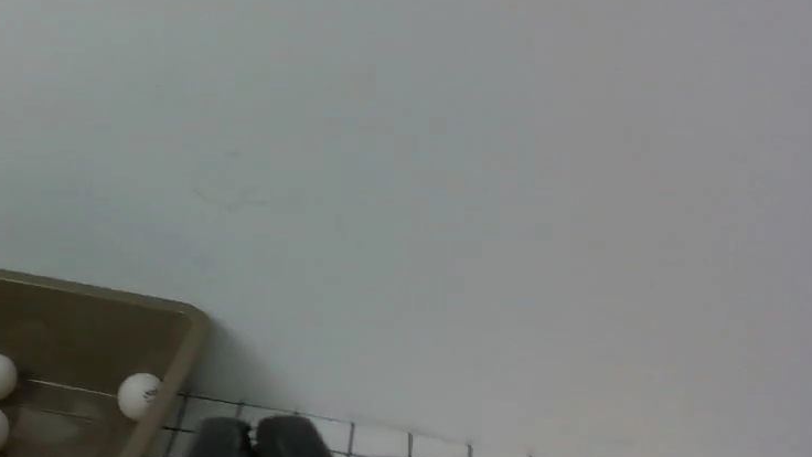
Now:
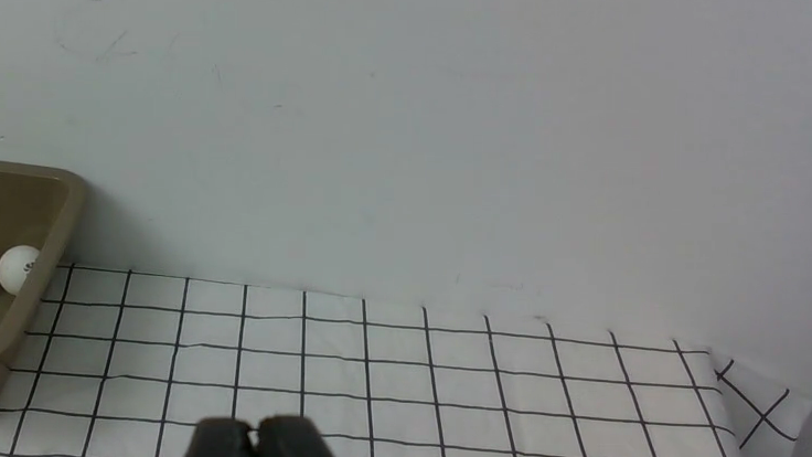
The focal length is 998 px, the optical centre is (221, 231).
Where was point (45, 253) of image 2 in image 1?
[167, 383]
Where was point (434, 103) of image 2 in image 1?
[542, 258]
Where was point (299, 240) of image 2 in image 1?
[406, 381]
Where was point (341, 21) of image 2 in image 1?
[452, 179]
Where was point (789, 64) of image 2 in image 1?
out of view
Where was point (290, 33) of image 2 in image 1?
[403, 188]
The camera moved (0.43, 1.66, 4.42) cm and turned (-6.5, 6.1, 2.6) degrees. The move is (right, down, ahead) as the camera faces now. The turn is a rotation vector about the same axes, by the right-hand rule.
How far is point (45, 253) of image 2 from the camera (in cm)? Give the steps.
Same point in image 1: (167, 383)
Lens distortion: small
With the camera's turn undone = (167, 383) rotated by (6.5, -6.1, -2.6) degrees = (65, 274)
Disparity in y = 274 − 253 = 21 px
Pixels from centre = 274 − 231 = 43 px
Depth = (focal length × move down − pixels from centre × move ahead) / disparity = (998 × 1.66 − 43 × 4.42) / 21 = (1656.68 − 190.06) / 21 = 1466.62 / 21 = 69.8 cm
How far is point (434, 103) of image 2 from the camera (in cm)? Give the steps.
Same point in image 1: (542, 258)
Lens distortion: small
With the camera's turn undone = (542, 258) rotated by (6.5, -6.1, -2.6) degrees = (428, 133)
Disparity in y = 133 − 103 = 30 px
Pixels from centre = 133 − 231 = -98 px
Depth = (focal length × move down − pixels from centre × move ahead) / disparity = (998 × 1.66 − (-98) × 4.42) / 30 = (1656.68 − (-433.16)) / 30 = 2089.84 / 30 = 69.7 cm
